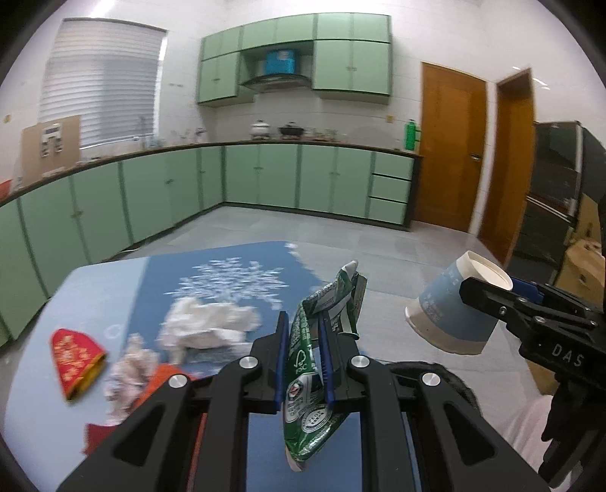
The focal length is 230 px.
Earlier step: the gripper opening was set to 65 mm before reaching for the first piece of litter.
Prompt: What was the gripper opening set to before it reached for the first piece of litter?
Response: It was set to 65 mm.

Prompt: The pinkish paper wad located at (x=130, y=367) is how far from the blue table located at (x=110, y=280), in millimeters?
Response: 283

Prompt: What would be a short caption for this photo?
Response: Robot grippers tidying a kitchen table

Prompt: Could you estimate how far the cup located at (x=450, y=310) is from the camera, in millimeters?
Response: 141

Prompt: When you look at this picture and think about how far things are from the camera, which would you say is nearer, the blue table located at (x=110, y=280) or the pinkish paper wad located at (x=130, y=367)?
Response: pinkish paper wad

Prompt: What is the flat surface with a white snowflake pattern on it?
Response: It is the blue top of a table.

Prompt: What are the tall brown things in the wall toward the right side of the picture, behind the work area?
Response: They are brown doors.

